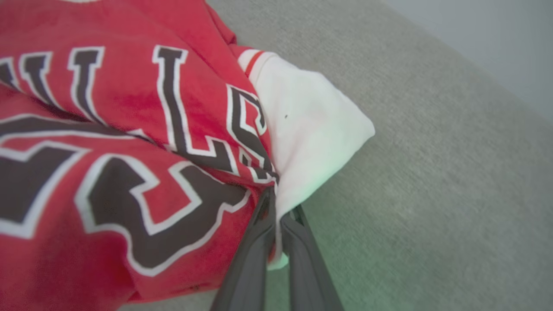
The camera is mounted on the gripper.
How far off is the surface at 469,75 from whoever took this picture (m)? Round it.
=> 0.17
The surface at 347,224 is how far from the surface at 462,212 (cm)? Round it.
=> 8
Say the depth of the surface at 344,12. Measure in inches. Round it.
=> 7
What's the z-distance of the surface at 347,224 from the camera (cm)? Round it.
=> 12
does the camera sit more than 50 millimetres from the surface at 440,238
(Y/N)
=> Y.
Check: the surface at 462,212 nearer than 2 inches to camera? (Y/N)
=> N.
